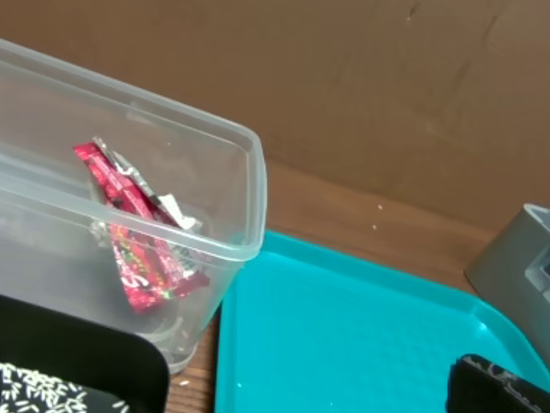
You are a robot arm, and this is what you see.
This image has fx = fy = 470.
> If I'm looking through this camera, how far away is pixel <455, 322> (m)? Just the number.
0.472
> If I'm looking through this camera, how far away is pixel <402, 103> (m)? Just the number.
0.616
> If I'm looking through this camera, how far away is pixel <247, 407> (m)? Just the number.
0.289
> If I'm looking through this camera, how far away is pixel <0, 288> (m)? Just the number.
0.249
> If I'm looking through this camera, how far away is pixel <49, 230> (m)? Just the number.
0.229
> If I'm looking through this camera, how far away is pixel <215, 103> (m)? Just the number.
0.590
